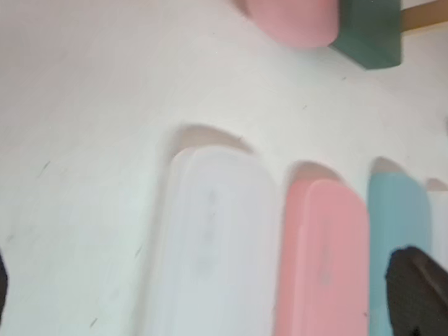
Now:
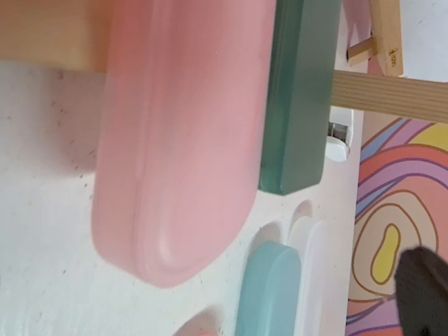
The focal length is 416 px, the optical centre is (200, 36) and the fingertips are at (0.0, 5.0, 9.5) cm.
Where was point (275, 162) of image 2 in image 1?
[348, 26]
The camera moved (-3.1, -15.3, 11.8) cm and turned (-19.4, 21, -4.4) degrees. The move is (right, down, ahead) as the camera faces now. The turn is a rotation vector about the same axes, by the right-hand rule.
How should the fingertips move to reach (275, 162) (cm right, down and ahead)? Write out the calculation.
Same point in image 1: (348, 26)
Lens distortion: small
Without the rotation = (348, 26) rotated by (19.4, -21, 4.4) degrees = (198, -112)
Shift in y = -112 − 162 = -274 px
Pixels from centre = -112 − 36 = -148 px
Depth = (focal length × move down − pixels from centre × move ahead) ÷ shift = (416 × (-15.3) − (-148) × 11.8) ÷ (-274) = (-6364.8 − (-1746.4)) ÷ (-274) = -4618.4 ÷ (-274) = 16.9 cm
Right of the camera ≈ 3.0 cm
Down from the camera ≈ 4.8 cm
Offset = (right, down, depth) − fingertips = (3.0, 4.8, 16.9) − (0.0, 5.0, 9.5) = (3.0, -0.2, 7.4) cm
Would closing now pinch that exact spot? no
